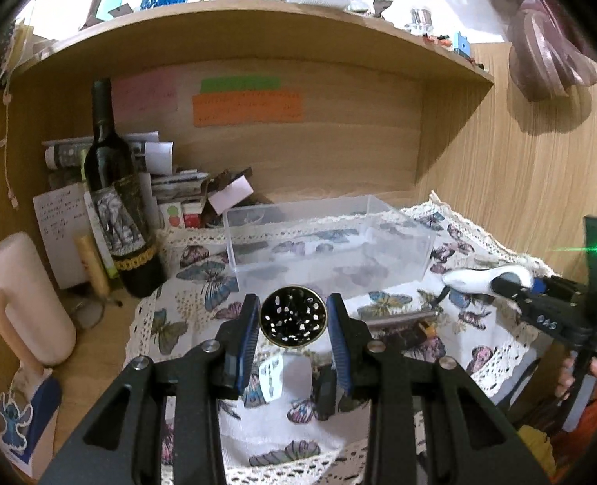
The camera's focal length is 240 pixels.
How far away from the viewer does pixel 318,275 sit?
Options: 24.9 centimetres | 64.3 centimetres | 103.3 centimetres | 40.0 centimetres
24.9 centimetres
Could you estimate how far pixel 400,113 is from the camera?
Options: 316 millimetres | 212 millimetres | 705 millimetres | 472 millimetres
472 millimetres
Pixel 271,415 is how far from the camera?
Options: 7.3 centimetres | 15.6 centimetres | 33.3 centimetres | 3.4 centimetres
15.6 centimetres
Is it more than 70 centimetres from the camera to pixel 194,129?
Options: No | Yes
No
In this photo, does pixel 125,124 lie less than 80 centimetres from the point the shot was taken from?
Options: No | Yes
Yes
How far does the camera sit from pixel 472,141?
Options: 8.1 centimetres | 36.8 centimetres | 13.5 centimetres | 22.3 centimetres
36.8 centimetres
